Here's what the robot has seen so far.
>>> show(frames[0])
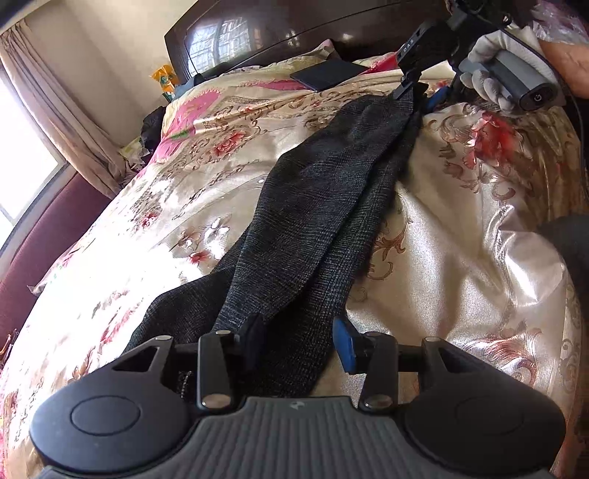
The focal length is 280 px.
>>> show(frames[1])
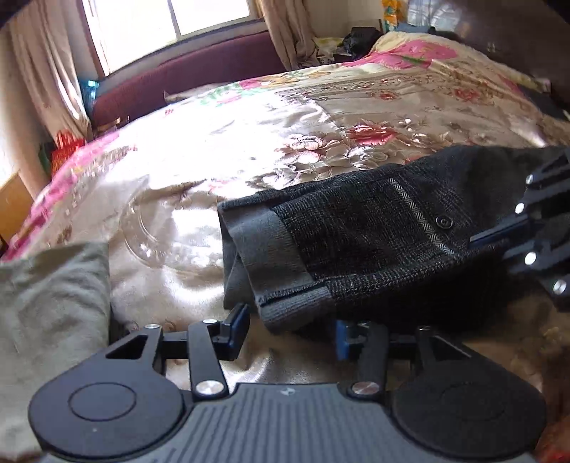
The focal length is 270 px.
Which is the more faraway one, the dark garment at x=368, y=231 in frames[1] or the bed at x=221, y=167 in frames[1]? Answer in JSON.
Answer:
{"answer": "bed"}
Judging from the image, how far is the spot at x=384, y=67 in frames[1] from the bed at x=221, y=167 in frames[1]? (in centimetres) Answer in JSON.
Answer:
{"answer_cm": 82}
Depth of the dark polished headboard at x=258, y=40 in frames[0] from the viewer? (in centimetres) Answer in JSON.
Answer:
{"answer_cm": 82}
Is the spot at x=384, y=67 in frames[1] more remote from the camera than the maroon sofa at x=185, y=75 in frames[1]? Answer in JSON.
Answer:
{"answer": false}
